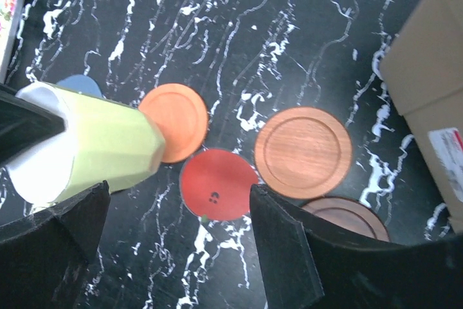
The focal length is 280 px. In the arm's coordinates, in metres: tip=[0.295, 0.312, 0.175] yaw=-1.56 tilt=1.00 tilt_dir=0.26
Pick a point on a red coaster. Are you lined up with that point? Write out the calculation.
Red coaster: pixel (218, 177)
Spot straight below the gripper: (236, 184)
Offset right in the picture ~ -0.019 m
Offset up in the picture ~ 0.007 m
Picture right, in the arm's axes = (cos(yaw), sin(yaw)) = (cos(-1.56), sin(-1.56)) = (0.011, -1.000)
Picture up, in the arm's axes = (-sin(yaw), cos(yaw)) = (1.000, 0.011)
Move = offset right * picture right + offset up * picture up = -0.019 * (0.011, -1.000) + 0.007 * (1.000, 0.011) = (0.007, 0.019) m
Goal = tip + move = (0.295, 0.312) + (0.007, 0.019) = (0.302, 0.331) m
Distance to move = sqrt(0.007**2 + 0.019**2) = 0.02025 m
Lined up (within 0.02 m)? 0.02025 >= 0.02, so no
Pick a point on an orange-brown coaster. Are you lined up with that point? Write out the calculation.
Orange-brown coaster: pixel (303, 145)
Spot straight below the gripper: (236, 184)
Offset right in the picture ~ 0.067 m
Offset up in the picture ~ 0.037 m
Picture right, in the arm's axes = (cos(yaw), sin(yaw)) = (cos(-1.56), sin(-1.56)) = (0.011, -1.000)
Picture up, in the arm's axes = (-sin(yaw), cos(yaw)) = (1.000, 0.011)
Move = offset right * picture right + offset up * picture up = 0.067 * (0.011, -1.000) + 0.037 * (1.000, 0.011) = (0.038, -0.067) m
Goal = tip + move = (0.295, 0.312) + (0.038, -0.067) = (0.333, 0.245) m
Distance to move = sqrt(0.038**2 + (-0.067)**2) = 0.077 m
Lined up (within 0.02 m)? 0.077 >= 0.02, so no
